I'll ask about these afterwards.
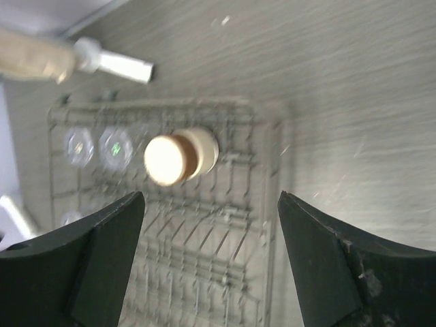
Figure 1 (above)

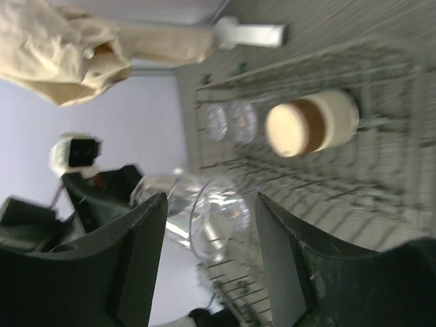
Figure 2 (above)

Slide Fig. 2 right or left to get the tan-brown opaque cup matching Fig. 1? Left
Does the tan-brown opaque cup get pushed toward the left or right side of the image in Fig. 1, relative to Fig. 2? Left
